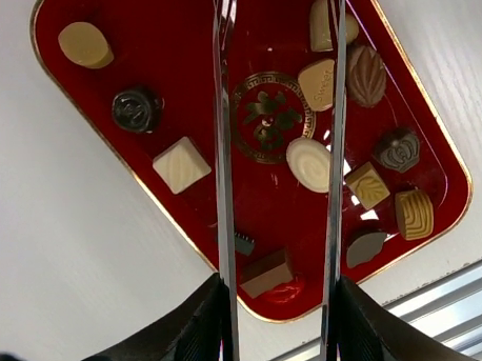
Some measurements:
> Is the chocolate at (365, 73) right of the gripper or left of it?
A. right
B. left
A
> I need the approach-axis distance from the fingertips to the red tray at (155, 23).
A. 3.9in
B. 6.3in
B
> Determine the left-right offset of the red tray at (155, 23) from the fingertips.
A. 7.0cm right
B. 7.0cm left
B
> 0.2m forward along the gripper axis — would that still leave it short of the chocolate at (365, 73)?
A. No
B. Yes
A
